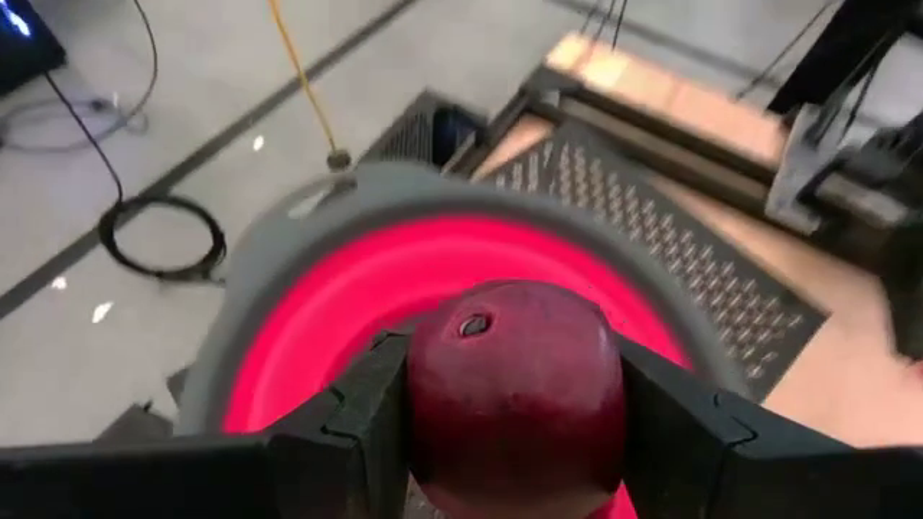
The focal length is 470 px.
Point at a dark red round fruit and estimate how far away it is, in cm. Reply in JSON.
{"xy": [515, 388], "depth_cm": 7.8}
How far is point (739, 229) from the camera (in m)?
0.488
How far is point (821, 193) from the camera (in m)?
0.307
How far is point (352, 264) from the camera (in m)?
0.214
